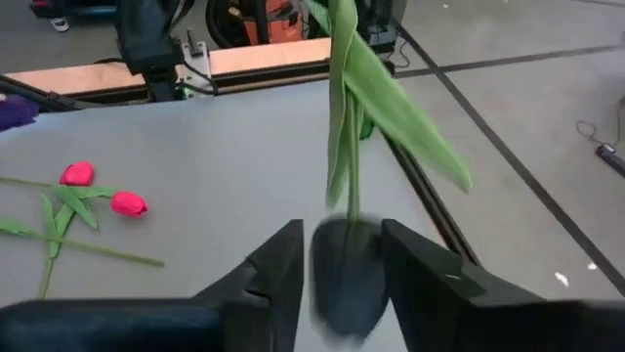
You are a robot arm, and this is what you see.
Q1. which of the spot at (482, 37) and the black flower at (344, 274) does the camera see from farther away
A1. the spot at (482, 37)

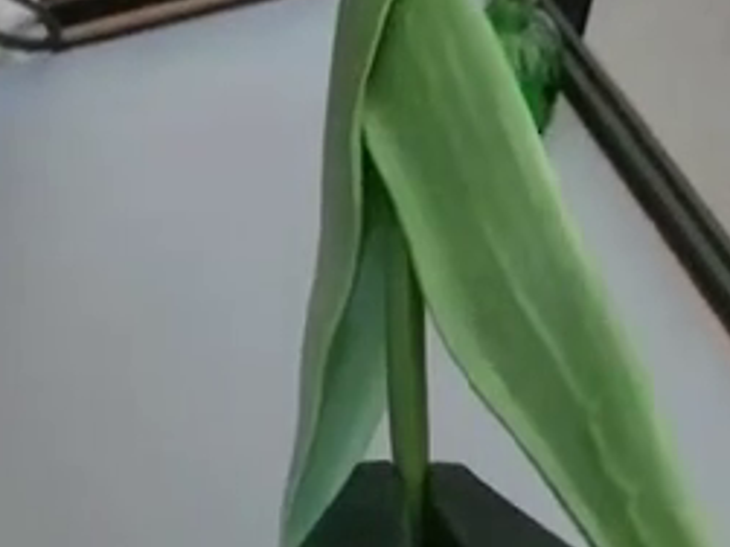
Q2. which of the spot at (175, 405) and the leafy green stem at (399, 245) does the camera see from farther away
A2. the spot at (175, 405)

